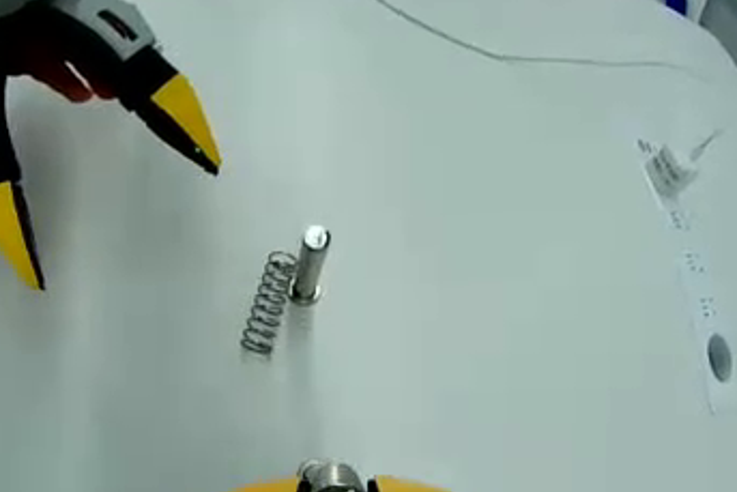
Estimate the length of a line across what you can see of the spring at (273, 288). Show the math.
Real size ≈ 5.5 cm
Endpoints: (254, 352), (284, 253)
Apparent size = √((284 − 254)² + (352 − 253)²) = 103 px
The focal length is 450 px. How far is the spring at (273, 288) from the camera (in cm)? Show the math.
Distance from the camera = focal length × real size / apparent size = 450 × 5.5 / 103 = 24.0 cm
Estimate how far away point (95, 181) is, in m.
0.243
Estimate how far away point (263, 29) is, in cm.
32.9
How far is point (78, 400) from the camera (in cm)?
18.9
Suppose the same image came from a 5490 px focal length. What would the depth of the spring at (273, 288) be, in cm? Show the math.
Distance from the camera = focal length × real size / apparent size = 5490 × 5.5 / 103 = 293.2 cm
